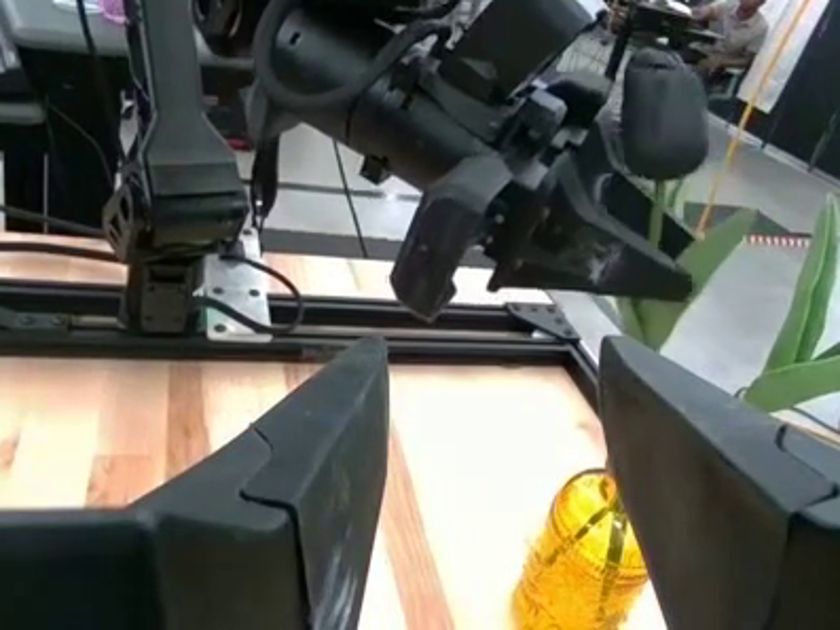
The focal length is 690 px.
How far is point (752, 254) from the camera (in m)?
3.580
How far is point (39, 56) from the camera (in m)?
0.700
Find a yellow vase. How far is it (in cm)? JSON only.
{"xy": [582, 580], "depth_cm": 37.6}
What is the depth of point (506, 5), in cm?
26.8
